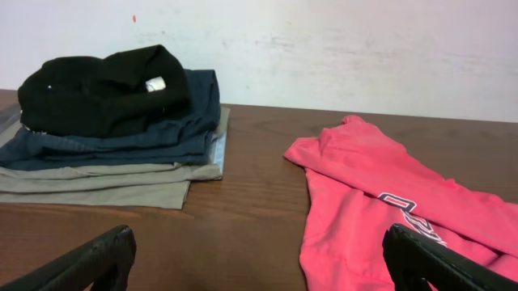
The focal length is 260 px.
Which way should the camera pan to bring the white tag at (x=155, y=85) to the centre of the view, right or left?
Left
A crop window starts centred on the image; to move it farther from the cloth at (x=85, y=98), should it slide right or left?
Right
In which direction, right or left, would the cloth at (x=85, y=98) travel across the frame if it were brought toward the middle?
Right
